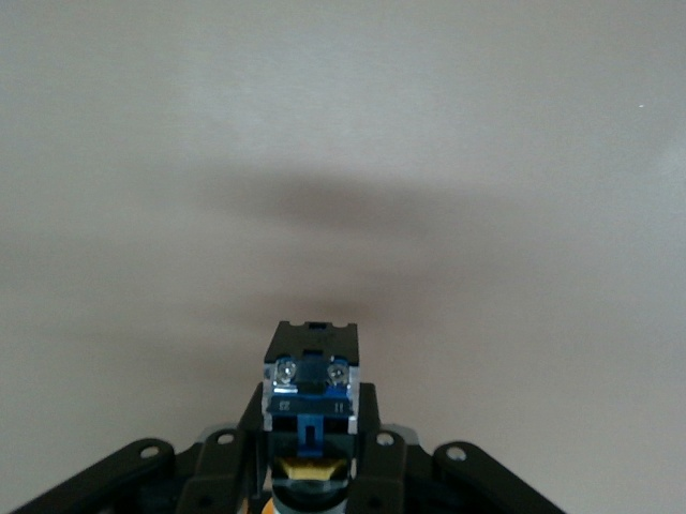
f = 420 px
closer: point 607,239 or the button near 311,391: The button near 311,391
measured depth of point 488,473: 10.1 cm
point 417,136 distance from lens: 29.6 cm
distance camera to point 313,336: 14.5 cm
more distant of point 302,77 / point 274,397: Point 302,77
point 608,253 range from camera: 32.1 cm
